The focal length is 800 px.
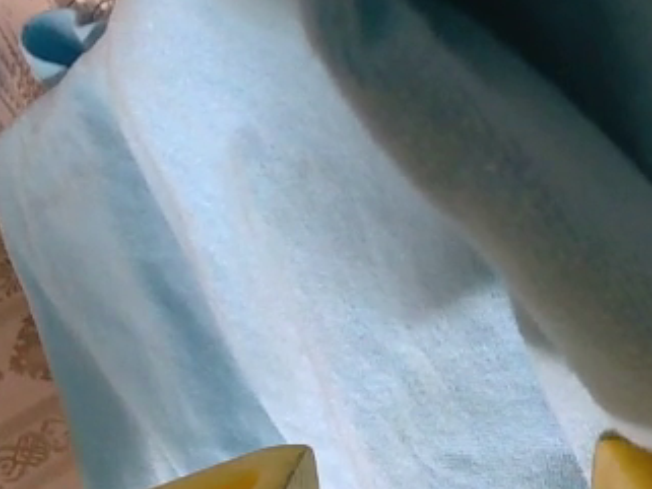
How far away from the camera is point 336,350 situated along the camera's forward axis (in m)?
0.136

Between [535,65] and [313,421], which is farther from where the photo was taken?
[313,421]

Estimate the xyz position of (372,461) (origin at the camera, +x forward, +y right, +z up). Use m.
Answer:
(0.142, 0.009, -0.038)

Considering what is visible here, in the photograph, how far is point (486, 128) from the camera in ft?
0.228

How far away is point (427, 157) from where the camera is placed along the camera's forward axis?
0.237ft

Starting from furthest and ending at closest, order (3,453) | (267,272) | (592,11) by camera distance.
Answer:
(3,453), (267,272), (592,11)

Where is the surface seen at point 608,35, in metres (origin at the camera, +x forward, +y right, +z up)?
(0.066, 0.025, 0.018)

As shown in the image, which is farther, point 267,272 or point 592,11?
point 267,272

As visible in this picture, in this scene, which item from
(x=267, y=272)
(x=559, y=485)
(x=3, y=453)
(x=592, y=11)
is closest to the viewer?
(x=592, y=11)

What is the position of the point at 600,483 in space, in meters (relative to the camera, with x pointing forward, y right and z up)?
(0.088, 0.031, -0.027)

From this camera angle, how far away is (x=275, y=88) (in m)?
0.115

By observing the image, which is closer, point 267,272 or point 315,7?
point 315,7

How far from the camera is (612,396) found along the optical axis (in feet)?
0.242

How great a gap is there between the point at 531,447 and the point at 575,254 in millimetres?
52

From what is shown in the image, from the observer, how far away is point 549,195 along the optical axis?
68 mm

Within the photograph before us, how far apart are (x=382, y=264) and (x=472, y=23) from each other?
1.95 inches

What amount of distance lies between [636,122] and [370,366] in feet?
0.240

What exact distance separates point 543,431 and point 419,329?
0.023m

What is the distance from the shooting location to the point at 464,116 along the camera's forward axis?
70 mm

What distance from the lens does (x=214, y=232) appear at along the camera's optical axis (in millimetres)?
154

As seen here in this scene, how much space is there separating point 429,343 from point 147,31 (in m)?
0.067

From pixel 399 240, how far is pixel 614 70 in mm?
49

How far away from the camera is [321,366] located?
5.62 inches
